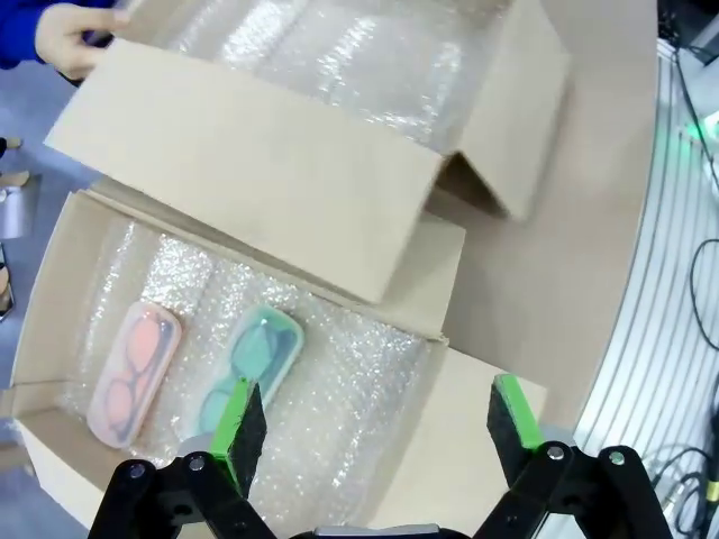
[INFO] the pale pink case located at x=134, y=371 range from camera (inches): 15
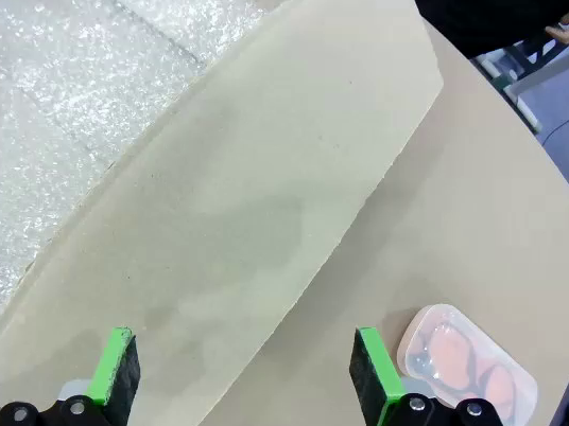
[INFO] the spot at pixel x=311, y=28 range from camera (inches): 7
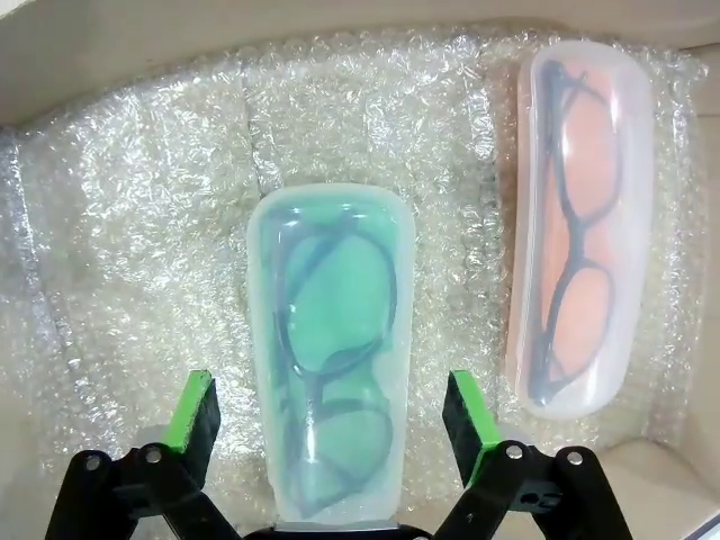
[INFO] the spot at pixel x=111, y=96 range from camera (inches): 5
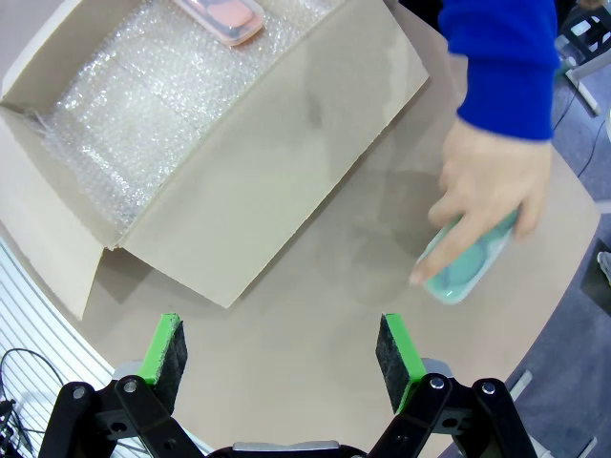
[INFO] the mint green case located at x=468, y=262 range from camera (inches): 11
